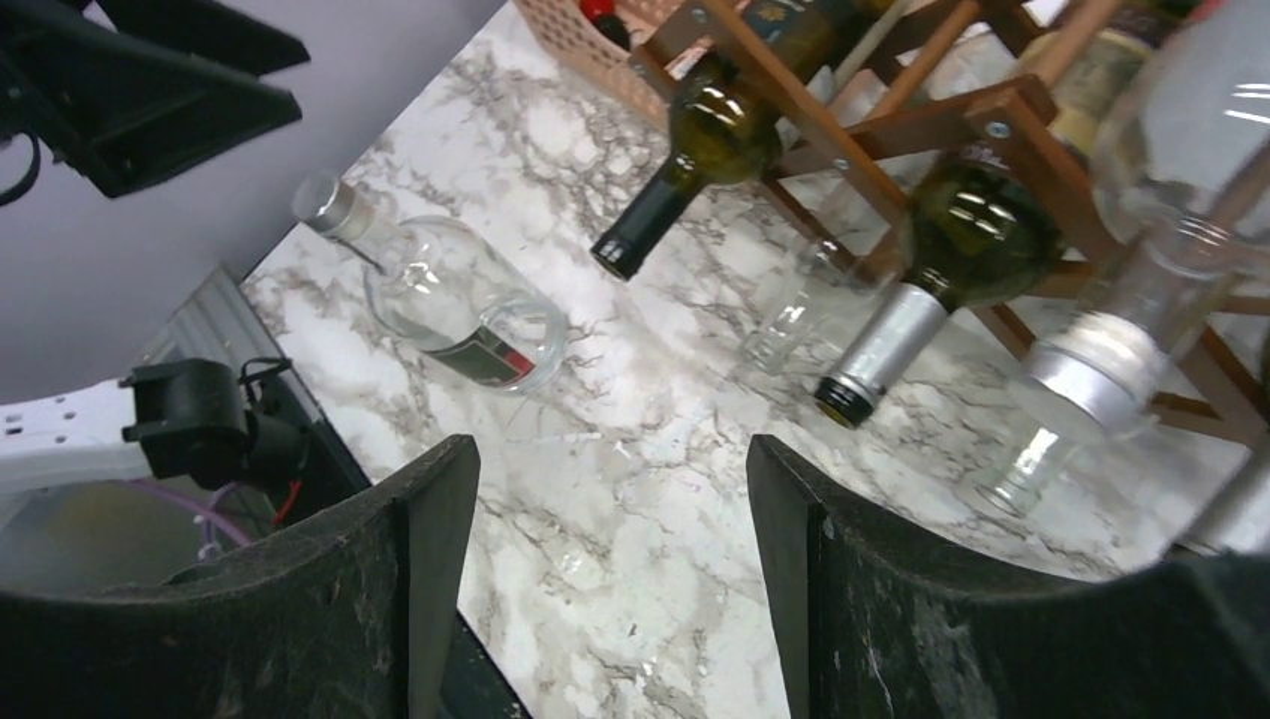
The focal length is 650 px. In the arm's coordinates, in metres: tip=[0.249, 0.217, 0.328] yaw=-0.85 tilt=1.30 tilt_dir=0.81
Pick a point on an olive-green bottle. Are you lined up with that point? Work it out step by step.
Olive-green bottle: at (981, 238)
Spot straight below the gripper: (792, 576)
Gap right in the picture ≈ 0.118 m
Gap up in the picture ≈ 0.122 m
Picture right, in the arm's axes = (cos(yaw), sin(yaw)) = (cos(-0.85), sin(-0.85)) = (0.660, -0.751)
Picture up, in the arm's axes = (-sin(yaw), cos(yaw)) = (0.751, 0.660)
Move = gap right · picture right + gap up · picture up = 0.118 · (0.660, -0.751) + 0.122 · (0.751, 0.660) = (0.170, -0.008) m
New position = tip + move = (0.249, 0.217) + (0.170, -0.008) = (0.419, 0.209) m
Length of the move = √(0.170² + (-0.008)²) = 0.170 m
Lined up (within 0.02 m)? 0.170 ≥ 0.02, so no
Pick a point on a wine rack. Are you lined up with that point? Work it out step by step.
Wine rack: at (1002, 113)
Spot straight below the gripper: (792, 576)
Gap right in the picture ≈ 0.120 m
Gap up in the picture ≈ 0.135 m
Picture right, in the arm's axes = (cos(yaw), sin(yaw)) = (cos(-0.85), sin(-0.85)) = (0.660, -0.751)
Picture up, in the arm's axes = (-sin(yaw), cos(yaw)) = (0.751, 0.660)
Move = gap right · picture right + gap up · picture up = 0.120 · (0.660, -0.751) + 0.135 · (0.751, 0.660) = (0.181, -0.001) m
New position = tip + move = (0.249, 0.217) + (0.181, -0.001) = (0.430, 0.216) m
Length of the move = √(0.181² + (-0.001)²) = 0.181 m
Lined up (within 0.02 m)? 0.181 ≥ 0.02, so no
